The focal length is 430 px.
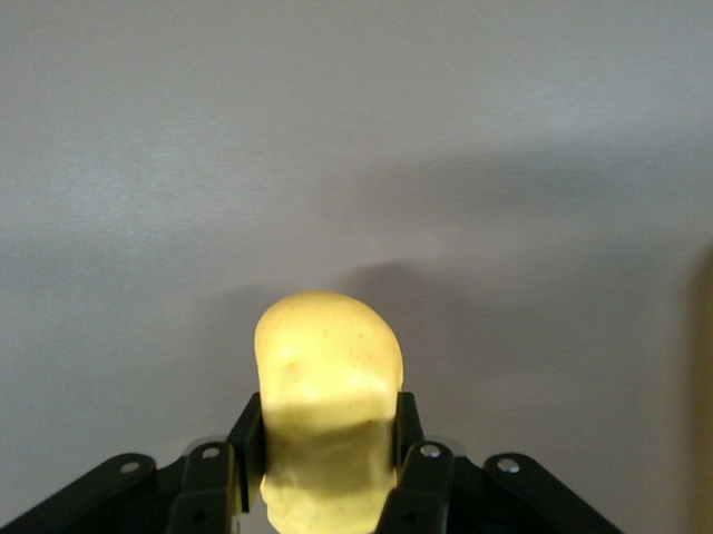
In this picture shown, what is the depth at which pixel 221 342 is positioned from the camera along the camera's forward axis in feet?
0.720

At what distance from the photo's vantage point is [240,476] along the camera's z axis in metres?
0.121

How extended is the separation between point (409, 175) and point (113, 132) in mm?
141

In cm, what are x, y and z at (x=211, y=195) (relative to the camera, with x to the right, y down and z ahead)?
(-7.1, -3.7, 20.6)

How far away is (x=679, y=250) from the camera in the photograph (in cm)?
20.8

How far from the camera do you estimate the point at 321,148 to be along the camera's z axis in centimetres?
20.2

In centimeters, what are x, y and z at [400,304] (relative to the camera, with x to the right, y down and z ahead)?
(2.0, 1.6, 21.5)

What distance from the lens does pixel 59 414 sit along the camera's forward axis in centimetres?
22.8

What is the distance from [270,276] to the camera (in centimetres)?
21.3

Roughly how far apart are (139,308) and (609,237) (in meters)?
0.235

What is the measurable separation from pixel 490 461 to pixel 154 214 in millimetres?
182

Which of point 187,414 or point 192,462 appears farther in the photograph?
point 187,414

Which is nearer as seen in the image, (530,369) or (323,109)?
(323,109)

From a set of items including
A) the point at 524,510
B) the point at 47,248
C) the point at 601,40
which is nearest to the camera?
the point at 524,510

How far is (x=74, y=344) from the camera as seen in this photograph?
0.725 ft

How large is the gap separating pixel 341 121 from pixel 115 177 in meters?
0.112

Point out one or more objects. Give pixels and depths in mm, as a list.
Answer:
- potato (328, 389): 138 mm

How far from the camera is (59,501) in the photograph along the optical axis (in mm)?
95
